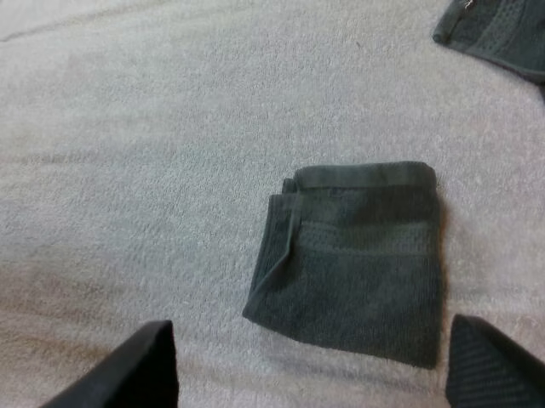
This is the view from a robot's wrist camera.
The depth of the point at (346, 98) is 19.3 in.
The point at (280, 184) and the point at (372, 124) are 3.9 in apart.
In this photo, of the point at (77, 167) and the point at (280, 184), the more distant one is the point at (77, 167).
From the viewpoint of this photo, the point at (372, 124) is 18.5 in away.
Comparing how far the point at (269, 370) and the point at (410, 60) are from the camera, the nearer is the point at (269, 370).
